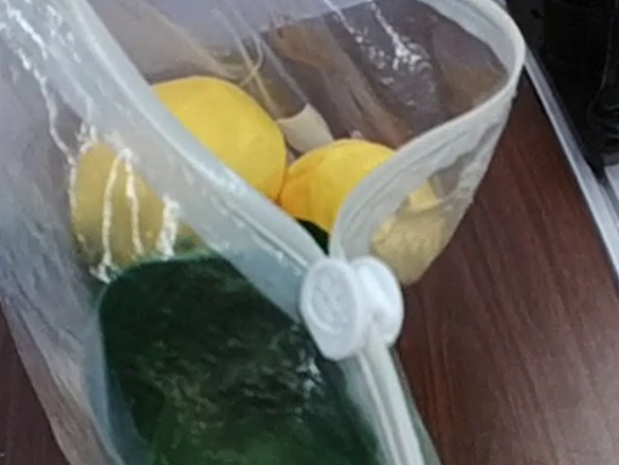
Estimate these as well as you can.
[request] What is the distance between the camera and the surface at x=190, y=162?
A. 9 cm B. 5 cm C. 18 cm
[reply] A. 9 cm
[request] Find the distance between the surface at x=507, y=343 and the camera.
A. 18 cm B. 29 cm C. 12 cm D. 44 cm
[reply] B. 29 cm
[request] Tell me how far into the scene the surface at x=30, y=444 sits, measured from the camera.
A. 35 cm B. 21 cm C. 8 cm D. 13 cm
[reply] A. 35 cm
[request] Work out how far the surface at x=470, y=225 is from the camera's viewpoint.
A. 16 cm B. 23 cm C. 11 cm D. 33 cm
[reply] D. 33 cm
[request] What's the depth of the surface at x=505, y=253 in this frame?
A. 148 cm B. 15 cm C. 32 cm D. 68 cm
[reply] C. 32 cm
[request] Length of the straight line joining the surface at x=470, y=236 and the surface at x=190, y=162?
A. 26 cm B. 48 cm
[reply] A. 26 cm
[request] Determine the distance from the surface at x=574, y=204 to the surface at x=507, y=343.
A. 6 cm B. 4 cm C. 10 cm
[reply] C. 10 cm
